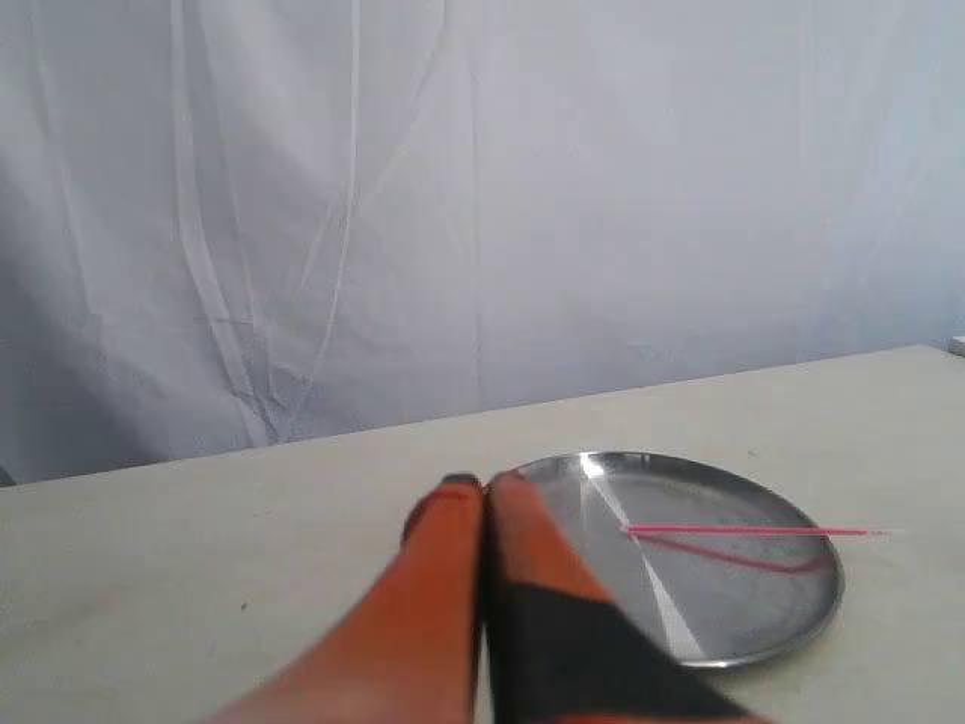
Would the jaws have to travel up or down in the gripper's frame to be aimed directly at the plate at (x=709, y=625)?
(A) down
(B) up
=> A
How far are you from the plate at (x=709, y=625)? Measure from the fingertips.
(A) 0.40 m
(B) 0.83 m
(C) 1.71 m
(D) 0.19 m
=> A
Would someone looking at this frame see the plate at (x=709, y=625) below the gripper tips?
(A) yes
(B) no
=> A
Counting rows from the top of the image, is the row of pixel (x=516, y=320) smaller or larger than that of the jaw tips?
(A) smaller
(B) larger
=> A
